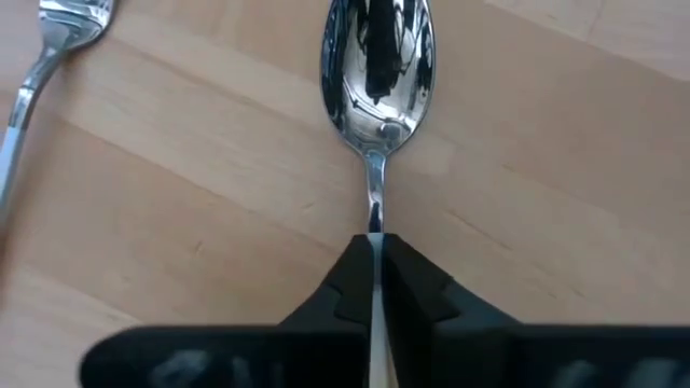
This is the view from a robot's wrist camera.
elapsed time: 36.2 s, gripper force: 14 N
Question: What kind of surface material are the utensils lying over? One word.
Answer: Wood

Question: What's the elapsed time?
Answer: 36.2 s

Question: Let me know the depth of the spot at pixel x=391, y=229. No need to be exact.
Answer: 4 in

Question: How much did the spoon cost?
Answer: I can't tell its price from a photo.

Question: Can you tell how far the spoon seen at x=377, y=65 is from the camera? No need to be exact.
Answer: 4 in

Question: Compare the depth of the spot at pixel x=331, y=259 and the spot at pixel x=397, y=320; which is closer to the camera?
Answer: the spot at pixel x=397, y=320

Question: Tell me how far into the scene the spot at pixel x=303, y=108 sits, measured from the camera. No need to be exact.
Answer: 4 in

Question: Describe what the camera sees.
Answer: A black gripper is positioned at the handle of a shiny metal spoon above a light wooden surface, with part of a fork at the upper left.

